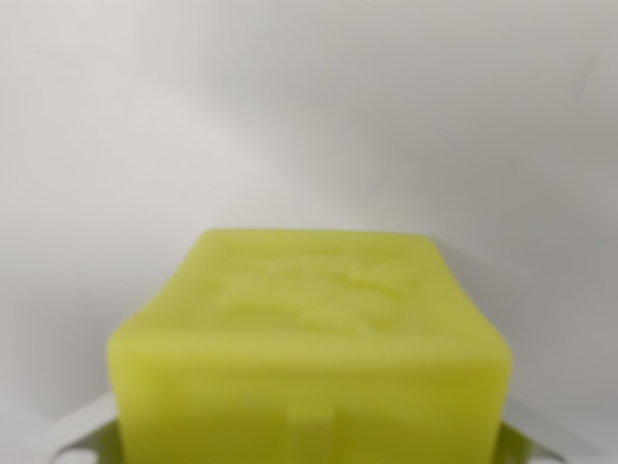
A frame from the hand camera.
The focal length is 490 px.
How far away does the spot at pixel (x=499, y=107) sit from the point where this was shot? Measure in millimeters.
Roughly 107 millimeters
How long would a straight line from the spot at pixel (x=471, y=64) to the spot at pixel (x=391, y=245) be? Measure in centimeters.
Roughly 4.2 centimeters
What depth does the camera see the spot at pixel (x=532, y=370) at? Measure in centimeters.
Roughly 12.5 centimeters
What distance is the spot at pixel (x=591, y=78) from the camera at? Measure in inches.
Roughly 4.1 inches
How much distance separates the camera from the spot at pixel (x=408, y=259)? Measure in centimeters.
Roughly 9.4 centimeters
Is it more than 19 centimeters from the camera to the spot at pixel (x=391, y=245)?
No
